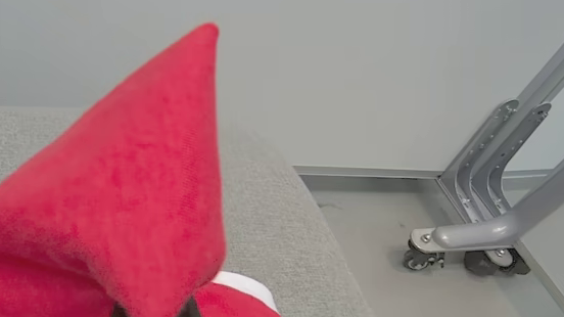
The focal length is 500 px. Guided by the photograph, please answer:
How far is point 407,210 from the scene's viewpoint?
97.0cm

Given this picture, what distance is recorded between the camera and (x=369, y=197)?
3.155 ft

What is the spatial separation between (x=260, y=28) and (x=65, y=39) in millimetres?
239

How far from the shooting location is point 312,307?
1.016 ft

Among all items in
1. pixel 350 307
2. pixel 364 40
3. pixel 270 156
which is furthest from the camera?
pixel 364 40

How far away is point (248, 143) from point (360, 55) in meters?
0.380

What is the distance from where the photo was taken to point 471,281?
891 mm

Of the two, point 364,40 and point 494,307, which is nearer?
point 364,40

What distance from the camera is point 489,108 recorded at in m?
0.921

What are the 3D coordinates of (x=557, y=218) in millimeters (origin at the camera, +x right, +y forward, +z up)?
(384, 830, -92)

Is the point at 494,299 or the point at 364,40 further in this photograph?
the point at 494,299

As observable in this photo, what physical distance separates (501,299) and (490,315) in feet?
0.159

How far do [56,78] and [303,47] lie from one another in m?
0.321

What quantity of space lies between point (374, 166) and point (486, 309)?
28.6cm

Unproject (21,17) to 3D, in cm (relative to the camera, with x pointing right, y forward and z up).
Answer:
(-29.0, 55.6, 16.4)

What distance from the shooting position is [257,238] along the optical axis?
1.094 ft

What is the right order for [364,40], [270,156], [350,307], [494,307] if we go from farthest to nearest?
[494,307] → [364,40] → [270,156] → [350,307]

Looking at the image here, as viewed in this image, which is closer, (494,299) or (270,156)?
(270,156)

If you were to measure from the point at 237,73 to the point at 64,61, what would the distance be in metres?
0.226

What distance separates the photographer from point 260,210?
1.174 feet

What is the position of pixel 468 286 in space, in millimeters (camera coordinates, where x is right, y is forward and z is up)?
(294, 881, -209)

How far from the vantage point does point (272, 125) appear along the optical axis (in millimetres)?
795

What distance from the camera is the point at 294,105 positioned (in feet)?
2.565
